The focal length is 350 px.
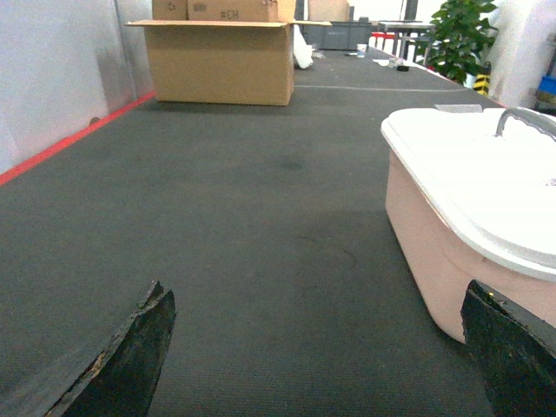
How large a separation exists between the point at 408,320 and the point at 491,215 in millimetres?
159

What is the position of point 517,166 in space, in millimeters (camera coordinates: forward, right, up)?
(332, 220, 47)

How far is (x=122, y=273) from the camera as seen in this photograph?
1.419ft

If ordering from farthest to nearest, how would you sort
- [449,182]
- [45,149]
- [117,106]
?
[117,106], [45,149], [449,182]

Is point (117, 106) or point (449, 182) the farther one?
point (117, 106)

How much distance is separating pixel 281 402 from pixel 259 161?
1.763 ft

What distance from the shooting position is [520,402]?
0.257ft

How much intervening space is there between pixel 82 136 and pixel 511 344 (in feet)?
3.308

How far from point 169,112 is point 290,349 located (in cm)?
94.1

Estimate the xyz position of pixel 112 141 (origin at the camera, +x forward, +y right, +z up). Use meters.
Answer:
(0.857, -0.425, 0.184)

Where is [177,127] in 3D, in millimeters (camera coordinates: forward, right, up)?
(960, -296, 244)

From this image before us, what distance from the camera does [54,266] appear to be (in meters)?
0.441

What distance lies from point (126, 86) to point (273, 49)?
517 mm

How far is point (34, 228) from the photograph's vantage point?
0.515 meters

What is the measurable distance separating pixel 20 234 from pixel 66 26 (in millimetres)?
648

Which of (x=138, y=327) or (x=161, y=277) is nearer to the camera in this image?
(x=138, y=327)

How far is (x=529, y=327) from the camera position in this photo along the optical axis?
0.077 meters

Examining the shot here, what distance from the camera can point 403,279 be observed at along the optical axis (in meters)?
0.426

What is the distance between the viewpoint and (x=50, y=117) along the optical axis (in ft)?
2.730

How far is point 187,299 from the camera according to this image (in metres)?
0.395

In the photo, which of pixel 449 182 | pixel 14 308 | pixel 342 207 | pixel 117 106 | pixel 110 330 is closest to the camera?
pixel 110 330

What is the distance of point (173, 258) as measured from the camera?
0.458m
